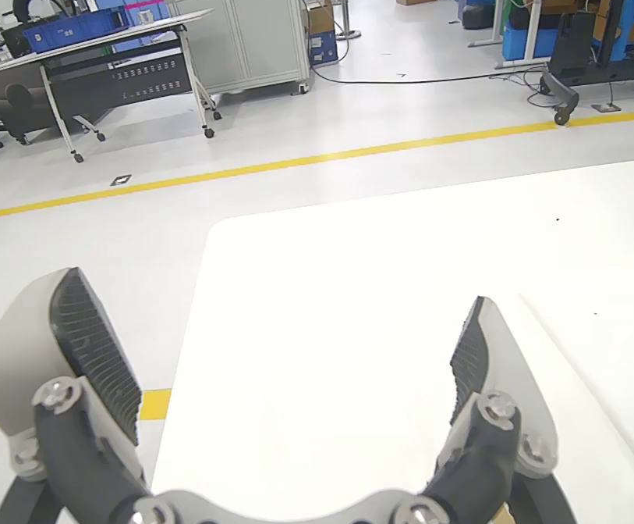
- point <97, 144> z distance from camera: 2.8 metres
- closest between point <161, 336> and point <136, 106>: point <161, 336>
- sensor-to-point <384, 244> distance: 0.4 metres
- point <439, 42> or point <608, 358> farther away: point <439, 42>
